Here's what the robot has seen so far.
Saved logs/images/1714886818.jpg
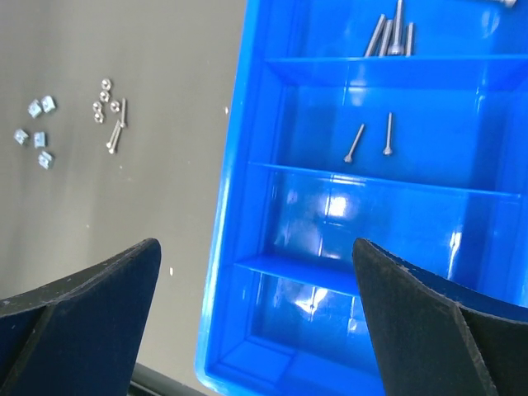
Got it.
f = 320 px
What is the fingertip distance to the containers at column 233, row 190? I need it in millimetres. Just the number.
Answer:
99
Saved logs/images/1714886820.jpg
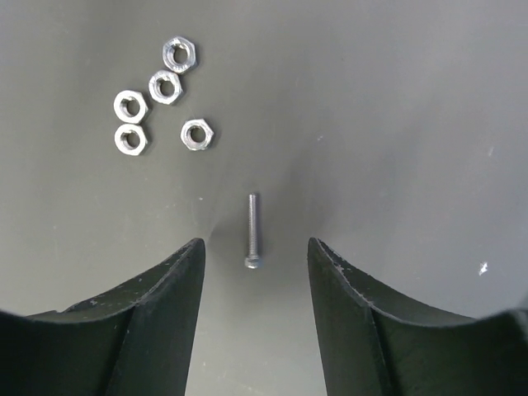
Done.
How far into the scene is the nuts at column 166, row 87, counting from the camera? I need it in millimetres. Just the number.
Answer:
140
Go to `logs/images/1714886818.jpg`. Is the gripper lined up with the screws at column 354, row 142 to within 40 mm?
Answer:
No
